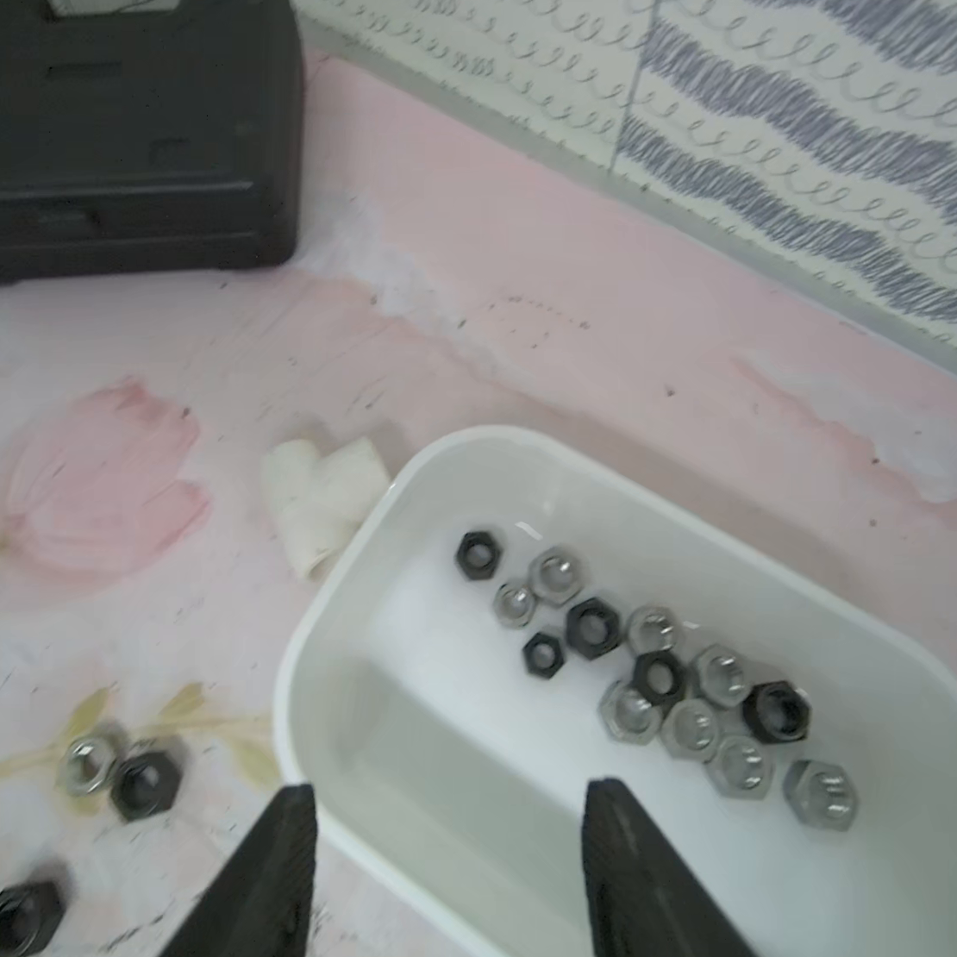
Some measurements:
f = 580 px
Question: Need to know: does aligning with the matte black hexagonal nut at (x=24, y=916) require a leftward move of the jaws?
(A) Yes
(B) No
Answer: A

Question: Along the gripper's pointing direction, how far is the fingertip plane from the matte black hexagonal nut at (x=24, y=916)?
(A) 23 mm
(B) 78 mm
(C) 13 mm
(D) 43 mm
Answer: B

Question: Teleop check — nudging the hand 70 mm forward, would it still be short of the silver nut at (x=823, y=797)?
(A) No
(B) Yes
Answer: B

Question: left or right of the jaws: the silver nut at (x=823, y=797)
(A) left
(B) right
Answer: B

Question: Relative to the claw's center line in the wrist camera, how far up or down is the matte black hexagonal nut at (x=24, y=916)?
(A) 171 mm down
(B) 171 mm up
Answer: A

